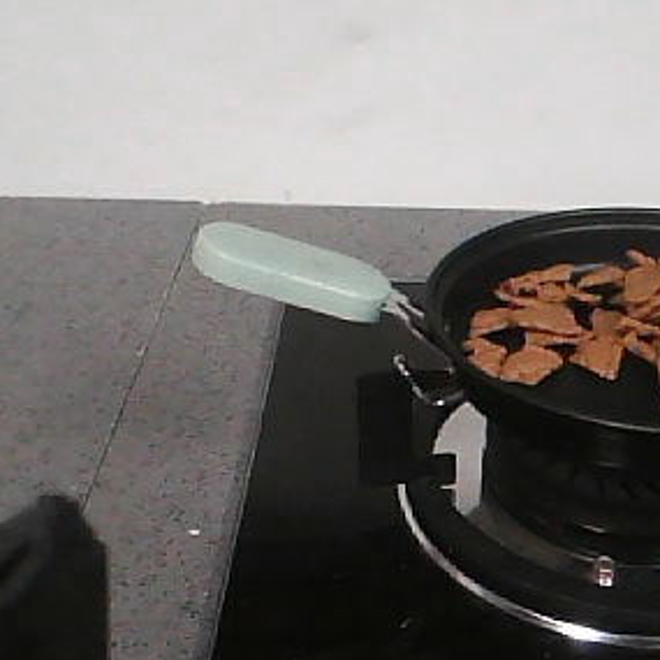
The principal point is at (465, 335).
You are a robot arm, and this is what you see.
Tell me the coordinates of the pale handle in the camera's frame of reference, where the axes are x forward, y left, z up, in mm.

(362, 70, 25)

